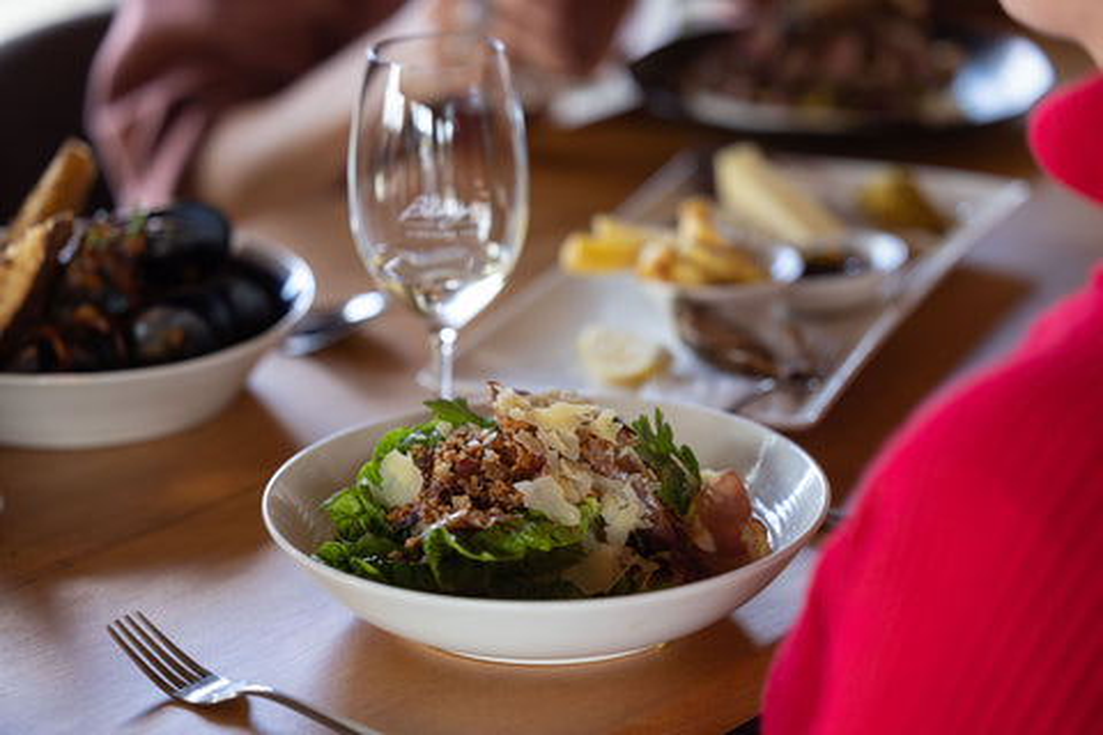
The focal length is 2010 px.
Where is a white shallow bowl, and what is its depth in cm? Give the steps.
Position in the image: (557, 619)
Edges: (299, 563), (814, 531)
Size in the image = √((814 - 299)² + (563 - 531)²) = 516 px
Real size ≈ 19.2 cm
Depth = focal length × real size / size in the image = 2010 × 19.2 / 516 = 74.8 cm
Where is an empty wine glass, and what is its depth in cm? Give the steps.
Position in the image: (440, 180)
Edges: (435, 37), (444, 396)
Size in the image = √((444 - 435)² + (396 - 37)²) = 359 px
Real size ≈ 16.1 cm
Depth = focal length × real size / size in the image = 2010 × 16.1 / 359 = 90.1 cm
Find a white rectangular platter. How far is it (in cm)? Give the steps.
Position in the image: (626, 308)
Edges: (456, 368), (1026, 198)
Size in the image = √((1026 - 456)² + (368 - 198)²) = 595 px
Real size ≈ 32.9 cm
Depth = focal length × real size / size in the image = 2010 × 32.9 / 595 = 111.1 cm
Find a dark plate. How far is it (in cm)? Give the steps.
Position in the image: (954, 106)
Edges: (646, 97), (1051, 83)
Size in the image = √((1051 - 646)² + (97 - 83)²) = 405 px
Real size ≈ 30.3 cm
Depth = focal length × real size / size in the image = 2010 × 30.3 / 405 = 150.4 cm
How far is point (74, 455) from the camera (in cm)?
94.5
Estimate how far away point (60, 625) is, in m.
0.81
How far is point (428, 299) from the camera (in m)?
0.90
